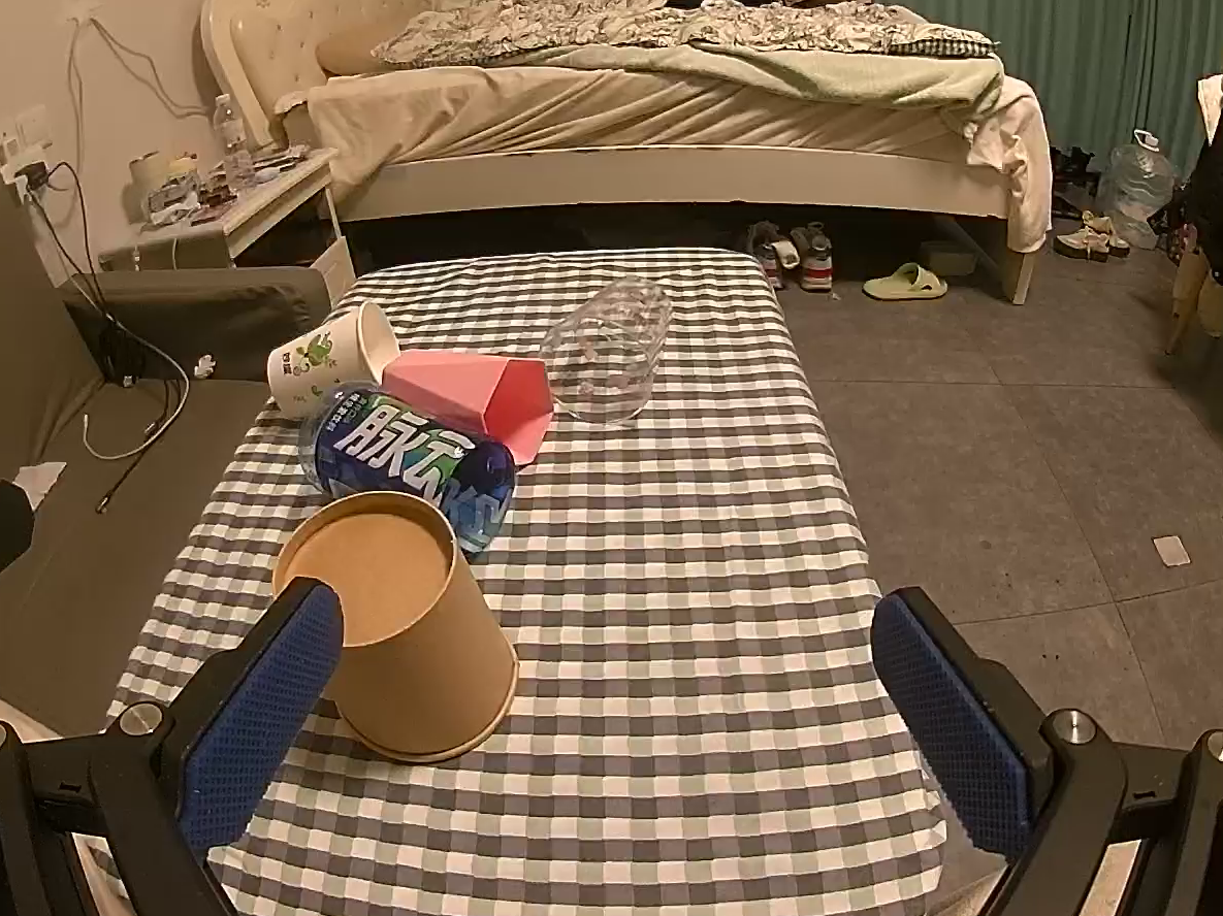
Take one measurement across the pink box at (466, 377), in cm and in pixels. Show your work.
Physical size ≈ 9.5 cm
Opposite edges: (415, 349), (550, 423)
Apparent size = √((550 − 415)² + (423 − 349)²) = 154 px
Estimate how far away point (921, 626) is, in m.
0.087
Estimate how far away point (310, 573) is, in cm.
21.4
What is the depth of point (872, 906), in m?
0.166
